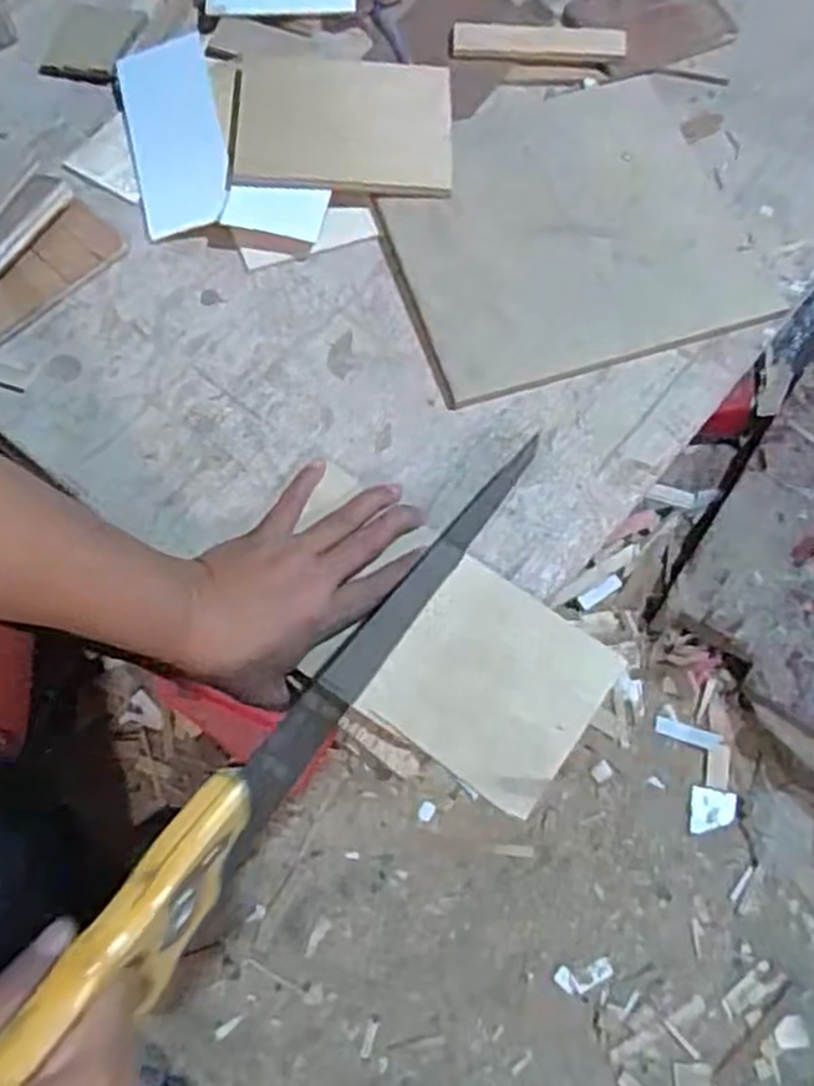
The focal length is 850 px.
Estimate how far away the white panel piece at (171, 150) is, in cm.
63.6
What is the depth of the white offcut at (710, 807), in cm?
114.9
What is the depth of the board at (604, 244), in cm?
61.6
